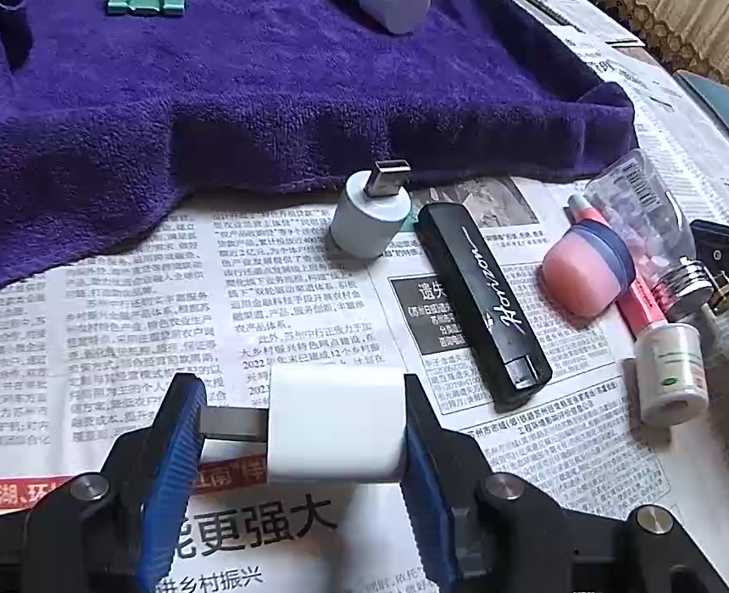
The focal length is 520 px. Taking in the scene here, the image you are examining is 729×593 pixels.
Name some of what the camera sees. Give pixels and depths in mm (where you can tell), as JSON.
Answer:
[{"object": "white charger", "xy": [336, 423], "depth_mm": 100}, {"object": "purple towel", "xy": [236, 91]}]

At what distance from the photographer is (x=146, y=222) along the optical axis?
0.148 meters

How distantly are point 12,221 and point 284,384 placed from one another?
0.096 m

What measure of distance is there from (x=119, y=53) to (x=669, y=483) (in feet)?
0.978

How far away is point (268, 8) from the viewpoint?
262 millimetres

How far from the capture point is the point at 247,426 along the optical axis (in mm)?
106

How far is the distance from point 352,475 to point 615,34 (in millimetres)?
606

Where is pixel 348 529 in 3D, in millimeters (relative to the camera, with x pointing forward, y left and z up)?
(127, 3, -61)

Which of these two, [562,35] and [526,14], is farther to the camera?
[562,35]

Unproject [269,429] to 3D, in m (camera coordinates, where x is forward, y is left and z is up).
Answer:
(0.106, 0.020, -0.028)

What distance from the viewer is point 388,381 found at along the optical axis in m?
0.106

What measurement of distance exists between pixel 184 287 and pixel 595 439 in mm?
149

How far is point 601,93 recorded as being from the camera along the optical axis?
0.273 metres

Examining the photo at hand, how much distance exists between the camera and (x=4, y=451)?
105 mm

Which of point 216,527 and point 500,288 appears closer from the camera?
point 216,527

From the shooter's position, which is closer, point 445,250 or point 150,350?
point 150,350

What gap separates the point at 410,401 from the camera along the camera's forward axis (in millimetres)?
105

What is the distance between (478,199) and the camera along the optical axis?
0.728 ft
